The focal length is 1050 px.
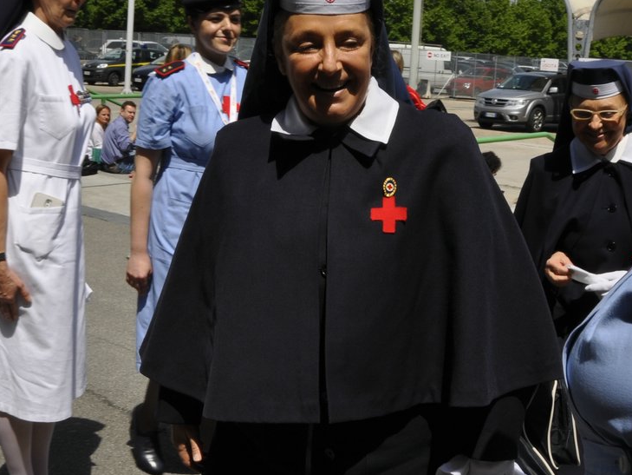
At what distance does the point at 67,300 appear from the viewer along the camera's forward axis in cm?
437

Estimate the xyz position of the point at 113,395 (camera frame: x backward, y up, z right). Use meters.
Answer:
(-6.29, -0.94, -1.21)

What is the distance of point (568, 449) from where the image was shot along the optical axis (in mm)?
2958

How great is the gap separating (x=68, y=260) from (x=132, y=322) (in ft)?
12.2

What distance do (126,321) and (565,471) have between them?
16.0 feet

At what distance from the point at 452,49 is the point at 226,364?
62406mm

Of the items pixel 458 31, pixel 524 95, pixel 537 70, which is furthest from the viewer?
pixel 458 31

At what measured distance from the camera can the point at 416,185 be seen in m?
2.49

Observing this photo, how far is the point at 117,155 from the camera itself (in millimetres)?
15054

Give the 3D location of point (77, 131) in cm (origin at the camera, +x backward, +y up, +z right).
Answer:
(-437, 44, -99)

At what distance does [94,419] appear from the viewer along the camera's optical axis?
589 centimetres

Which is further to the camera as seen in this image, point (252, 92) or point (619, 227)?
point (619, 227)

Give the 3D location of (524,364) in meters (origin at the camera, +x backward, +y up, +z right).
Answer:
(-2.46, -0.30, 0.49)

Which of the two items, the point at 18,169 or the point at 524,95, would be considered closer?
the point at 18,169

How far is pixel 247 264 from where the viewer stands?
2.47m

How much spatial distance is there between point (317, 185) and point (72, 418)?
151 inches

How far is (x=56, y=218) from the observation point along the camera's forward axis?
4.30 m

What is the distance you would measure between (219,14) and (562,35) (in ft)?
209

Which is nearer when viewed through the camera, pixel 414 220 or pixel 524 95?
pixel 414 220

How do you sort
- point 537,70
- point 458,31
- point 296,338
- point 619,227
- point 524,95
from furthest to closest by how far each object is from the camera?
1. point 458,31
2. point 537,70
3. point 524,95
4. point 619,227
5. point 296,338

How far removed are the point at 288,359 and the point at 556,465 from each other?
918 mm

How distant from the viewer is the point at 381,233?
8.06 ft

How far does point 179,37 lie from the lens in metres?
60.1
